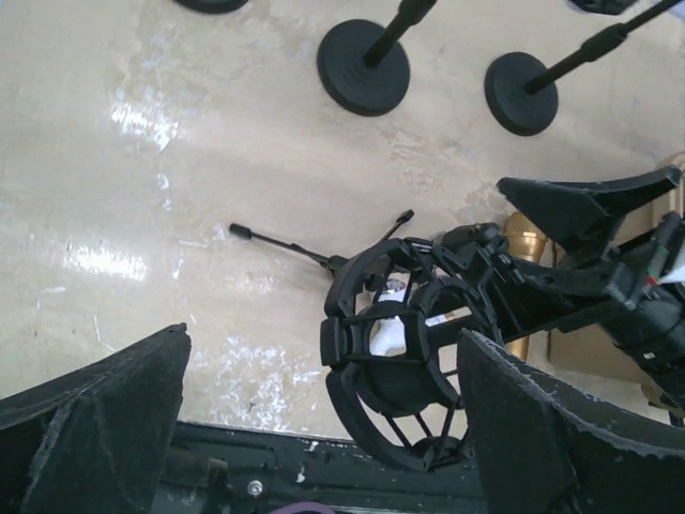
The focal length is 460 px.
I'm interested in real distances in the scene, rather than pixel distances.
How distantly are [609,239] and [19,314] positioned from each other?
1.541 ft

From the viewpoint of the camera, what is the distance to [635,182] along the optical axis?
12.11 inches

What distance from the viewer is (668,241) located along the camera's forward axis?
0.866 ft

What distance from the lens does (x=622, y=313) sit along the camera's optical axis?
0.774ft

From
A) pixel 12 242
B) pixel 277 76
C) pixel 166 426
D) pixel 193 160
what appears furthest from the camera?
pixel 277 76

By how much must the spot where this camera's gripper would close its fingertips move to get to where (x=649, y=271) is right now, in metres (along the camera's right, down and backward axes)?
(0.174, -0.018, -0.099)

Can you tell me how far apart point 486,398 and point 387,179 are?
42.2 cm

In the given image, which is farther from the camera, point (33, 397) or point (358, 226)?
point (358, 226)

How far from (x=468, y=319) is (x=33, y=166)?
39.7 cm

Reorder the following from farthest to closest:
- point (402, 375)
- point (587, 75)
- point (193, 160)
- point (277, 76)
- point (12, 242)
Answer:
point (587, 75)
point (277, 76)
point (193, 160)
point (12, 242)
point (402, 375)

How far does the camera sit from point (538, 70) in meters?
0.593

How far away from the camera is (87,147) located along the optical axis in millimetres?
418

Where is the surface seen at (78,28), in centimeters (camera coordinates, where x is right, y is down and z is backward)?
(-24.4, -21.2, -42.7)

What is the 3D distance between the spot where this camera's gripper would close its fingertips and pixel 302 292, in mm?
324

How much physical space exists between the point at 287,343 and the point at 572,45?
1.874 feet

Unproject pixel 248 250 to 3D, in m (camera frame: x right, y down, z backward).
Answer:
(-0.093, -0.007, -0.457)

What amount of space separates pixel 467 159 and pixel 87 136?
40.9 cm

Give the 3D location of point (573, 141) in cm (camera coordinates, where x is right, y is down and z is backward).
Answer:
(31.5, -15.7, -62.2)

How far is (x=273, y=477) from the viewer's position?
432 millimetres

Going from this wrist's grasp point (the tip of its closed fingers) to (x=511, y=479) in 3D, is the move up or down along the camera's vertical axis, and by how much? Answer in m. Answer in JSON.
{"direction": "down", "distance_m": 0.022}

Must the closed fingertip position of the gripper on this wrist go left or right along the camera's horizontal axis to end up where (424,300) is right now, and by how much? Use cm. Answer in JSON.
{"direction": "right", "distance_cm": 3.8}

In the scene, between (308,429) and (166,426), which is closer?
(166,426)

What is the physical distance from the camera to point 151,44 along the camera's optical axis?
448 mm

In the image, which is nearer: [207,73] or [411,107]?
[207,73]

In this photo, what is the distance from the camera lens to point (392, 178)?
1.707 ft

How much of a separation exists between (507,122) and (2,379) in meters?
0.591

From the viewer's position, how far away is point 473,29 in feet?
1.921
